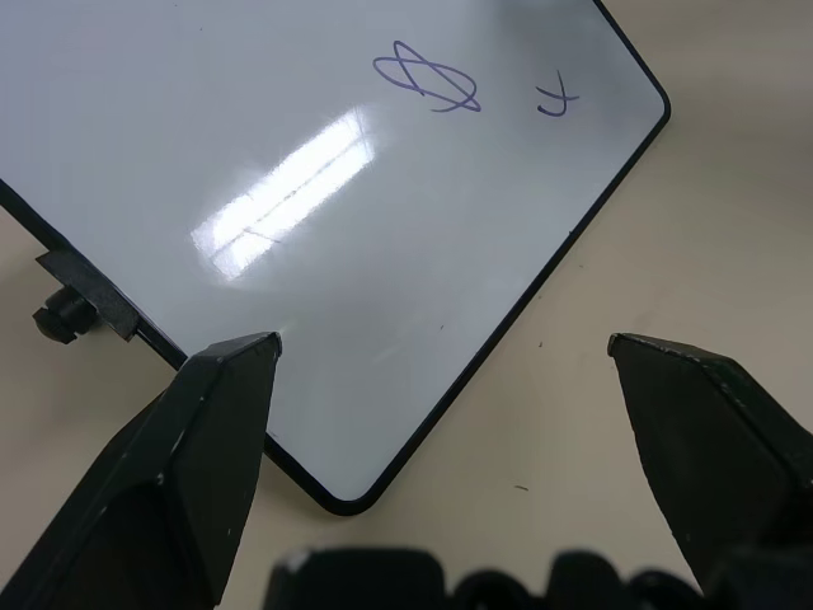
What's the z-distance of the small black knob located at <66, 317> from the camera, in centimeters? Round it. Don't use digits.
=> fourteen centimetres
